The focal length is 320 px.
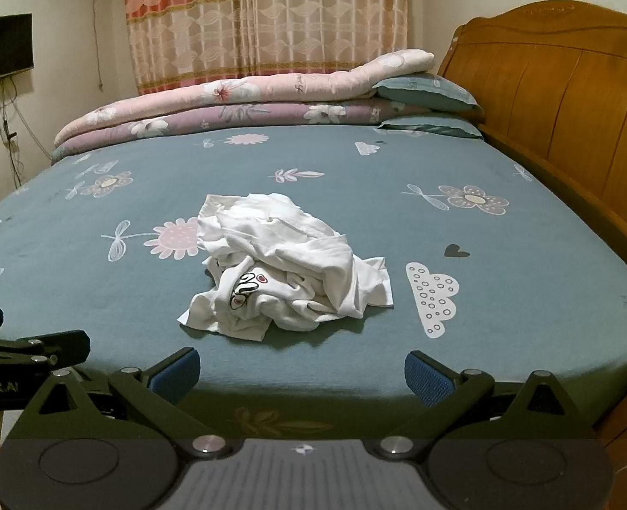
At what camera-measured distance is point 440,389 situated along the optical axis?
0.100 meters

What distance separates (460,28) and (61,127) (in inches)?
108.74

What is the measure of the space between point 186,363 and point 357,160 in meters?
0.768

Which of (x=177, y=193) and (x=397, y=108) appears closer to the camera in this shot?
(x=177, y=193)

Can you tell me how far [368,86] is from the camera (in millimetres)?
1112

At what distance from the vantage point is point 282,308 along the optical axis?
12.71 inches

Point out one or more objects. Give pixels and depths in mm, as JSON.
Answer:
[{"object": "curtain", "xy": [268, 30], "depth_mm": 2117}]

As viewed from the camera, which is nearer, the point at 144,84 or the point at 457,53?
the point at 457,53

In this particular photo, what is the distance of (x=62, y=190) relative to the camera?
791mm

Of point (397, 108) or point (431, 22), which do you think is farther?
point (431, 22)

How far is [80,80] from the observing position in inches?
71.10

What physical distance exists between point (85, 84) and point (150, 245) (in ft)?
8.411

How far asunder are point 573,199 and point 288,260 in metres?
0.761

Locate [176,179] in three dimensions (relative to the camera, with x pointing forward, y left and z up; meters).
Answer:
(0.740, 0.344, 0.194)

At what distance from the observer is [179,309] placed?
0.375 metres

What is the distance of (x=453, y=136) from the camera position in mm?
1124

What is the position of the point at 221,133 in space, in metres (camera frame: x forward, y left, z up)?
(1.119, 0.343, 0.467)

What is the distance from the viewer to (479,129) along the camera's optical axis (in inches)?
44.68
